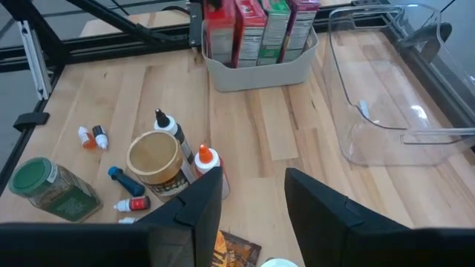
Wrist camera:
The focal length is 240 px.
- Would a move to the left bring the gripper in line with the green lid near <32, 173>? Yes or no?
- Yes
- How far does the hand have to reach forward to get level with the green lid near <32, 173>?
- About 5.4 in
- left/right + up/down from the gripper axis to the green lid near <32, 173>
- 9.3 in to the left / 3.1 in down
